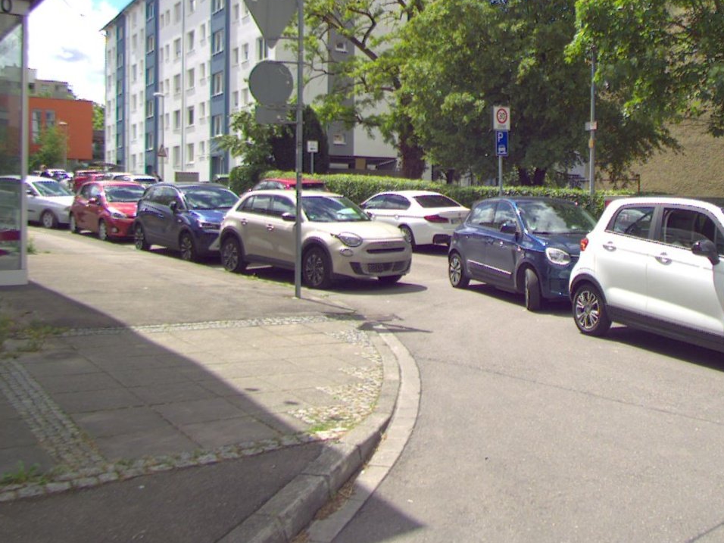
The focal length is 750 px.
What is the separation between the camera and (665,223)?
7378 mm

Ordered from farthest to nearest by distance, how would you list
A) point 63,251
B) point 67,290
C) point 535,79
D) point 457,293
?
point 535,79 > point 63,251 > point 457,293 > point 67,290

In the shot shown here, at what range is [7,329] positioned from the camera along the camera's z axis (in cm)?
732

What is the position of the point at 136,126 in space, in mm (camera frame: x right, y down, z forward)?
(-19887, -12519, 68101)

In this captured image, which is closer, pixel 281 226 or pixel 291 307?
pixel 291 307

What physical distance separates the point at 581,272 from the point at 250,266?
7.89 m

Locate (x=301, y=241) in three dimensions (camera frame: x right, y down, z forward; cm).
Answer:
(-98, -48, 1262)

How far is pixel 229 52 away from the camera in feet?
156

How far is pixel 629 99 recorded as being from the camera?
2005cm

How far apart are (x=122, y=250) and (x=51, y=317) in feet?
28.3

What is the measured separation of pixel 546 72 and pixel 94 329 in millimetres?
16709

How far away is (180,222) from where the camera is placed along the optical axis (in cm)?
1616

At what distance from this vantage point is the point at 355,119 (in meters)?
38.3

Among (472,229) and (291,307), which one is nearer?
(291,307)

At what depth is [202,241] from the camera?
15.6 m

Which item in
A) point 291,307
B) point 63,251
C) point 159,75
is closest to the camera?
point 291,307

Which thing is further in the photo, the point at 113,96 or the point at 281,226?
the point at 113,96

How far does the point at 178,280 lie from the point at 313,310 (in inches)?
116

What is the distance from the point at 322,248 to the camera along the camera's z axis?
1222 centimetres

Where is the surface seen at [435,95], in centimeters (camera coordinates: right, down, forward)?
(238, -551, 2406)

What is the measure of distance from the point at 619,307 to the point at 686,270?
42.3 inches

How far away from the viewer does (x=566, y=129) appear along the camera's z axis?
22537 millimetres

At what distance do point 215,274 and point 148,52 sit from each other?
55.4m
